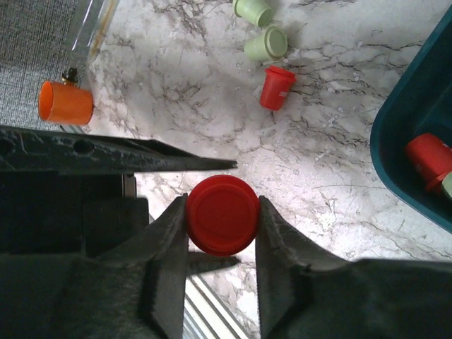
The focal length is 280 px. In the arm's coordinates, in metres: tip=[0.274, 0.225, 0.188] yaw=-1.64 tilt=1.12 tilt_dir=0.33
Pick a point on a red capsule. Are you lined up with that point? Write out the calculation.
Red capsule: pixel (222, 210)
Where the gripper would land if lowered vertically: (330, 201)
Gap right in the image ≈ 0.019 m (measured parallel to the ground, though from here the point appears left of the landing spot)
Gap up in the image ≈ -0.002 m
Image right, in the arm's axes = (cos(yaw), sin(yaw)) = (cos(-1.64), sin(-1.64)) = (-0.069, -0.998)
Image up, in the arm's axes = (-sin(yaw), cos(yaw)) = (0.998, -0.069)
Move = gap right × image right + gap up × image up = 0.019 × (-0.069, -0.998) + (-0.002) × (0.998, -0.069) = (-0.003, -0.019) m
Target = tip + move = (0.274, 0.225) + (-0.003, -0.019) = (0.271, 0.206) m
Length of the move = √((-0.003)² + (-0.019)²) = 0.019 m
Lined up (within 0.02 m)? 0.019 < 0.02, so yes
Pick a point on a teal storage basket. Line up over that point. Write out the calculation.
Teal storage basket: pixel (424, 127)
Where the gripper would land if lowered vertically: (330, 201)
Gap right in the image ≈ 0.084 m
Gap up in the image ≈ 0.062 m
Image right, in the arm's axes = (cos(yaw), sin(yaw)) = (cos(-1.64), sin(-1.64)) = (-0.069, -0.998)
Image up, in the arm's axes = (-sin(yaw), cos(yaw)) = (0.998, -0.069)
Move = gap right × image right + gap up × image up = 0.084 × (-0.069, -0.998) + 0.062 × (0.998, -0.069) = (0.056, -0.088) m
Target = tip + move = (0.274, 0.225) + (0.056, -0.088) = (0.330, 0.137) m
Length of the move = √(0.056² + (-0.088)²) = 0.104 m
Lined up before moving (within 0.02 m)? 0.104 ≥ 0.02, so no
